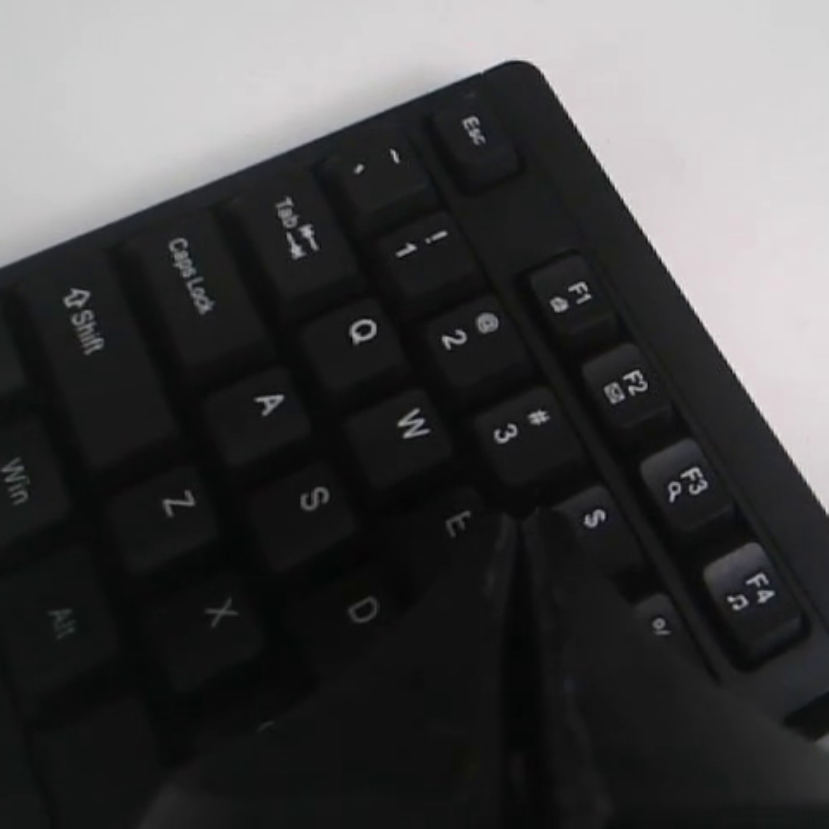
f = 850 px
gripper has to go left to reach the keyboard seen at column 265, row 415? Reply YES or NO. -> YES
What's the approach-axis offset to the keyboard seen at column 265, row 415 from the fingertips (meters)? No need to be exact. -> 0.03 meters
